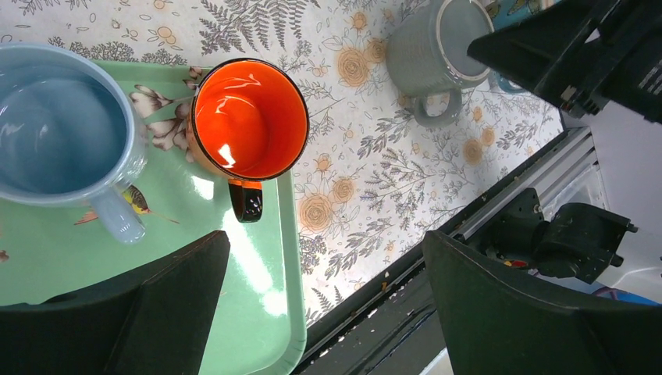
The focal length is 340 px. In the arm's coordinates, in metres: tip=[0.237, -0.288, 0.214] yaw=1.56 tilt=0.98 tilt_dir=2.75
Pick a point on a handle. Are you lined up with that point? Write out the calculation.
Handle: pixel (244, 189)
Where the gripper would land if lowered vertically: (251, 215)
Error right in the image ≈ -0.006 m
Error up in the image ≈ 0.021 m
Image right, in the arm's axes = (cos(yaw), sin(yaw)) = (cos(1.56), sin(1.56)) = (0.011, 1.000)
Image up, in the arm's axes = (-sin(yaw), cos(yaw)) = (-1.000, 0.011)
Move = error right * image right + error up * image up = -0.006 * (0.011, 1.000) + 0.021 * (-1.000, 0.011) = (-0.021, -0.006) m
Goal = tip + move = (0.237, -0.288) + (-0.021, -0.006) = (0.216, -0.294) m
Length of the move = sqrt((-0.021)^2 + (-0.006)^2) = 0.022 m
Lined up (within 0.02 m)? 0.022 >= 0.02, so no
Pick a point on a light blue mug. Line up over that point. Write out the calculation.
Light blue mug: pixel (72, 138)
Where the gripper would land if lowered vertically: (251, 215)
Error right in the image ≈ -0.125 m
Error up in the image ≈ 0.060 m
Image right, in the arm's axes = (cos(yaw), sin(yaw)) = (cos(1.56), sin(1.56)) = (0.011, 1.000)
Image up, in the arm's axes = (-sin(yaw), cos(yaw)) = (-1.000, 0.011)
Move = error right * image right + error up * image up = -0.125 * (0.011, 1.000) + 0.060 * (-1.000, 0.011) = (-0.061, -0.124) m
Goal = tip + move = (0.237, -0.288) + (-0.061, -0.124) = (0.176, -0.412) m
Length of the move = sqrt((-0.061)^2 + (-0.124)^2) = 0.138 m
Lined up to begin with (within 0.02 m)? 0.138 >= 0.02, so no
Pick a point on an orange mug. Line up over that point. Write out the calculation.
Orange mug: pixel (249, 123)
Where the gripper would land if lowered vertically: (251, 215)
Error right in the image ≈ 0.015 m
Error up in the image ≈ 0.085 m
Image right, in the arm's axes = (cos(yaw), sin(yaw)) = (cos(1.56), sin(1.56)) = (0.011, 1.000)
Image up, in the arm's axes = (-sin(yaw), cos(yaw)) = (-1.000, 0.011)
Move = error right * image right + error up * image up = 0.015 * (0.011, 1.000) + 0.085 * (-1.000, 0.011) = (-0.085, 0.016) m
Goal = tip + move = (0.237, -0.288) + (-0.085, 0.016) = (0.152, -0.272) m
Length of the move = sqrt((-0.085)^2 + 0.016^2) = 0.086 m
Lined up to begin with (within 0.02 m)? 0.086 >= 0.02, so no
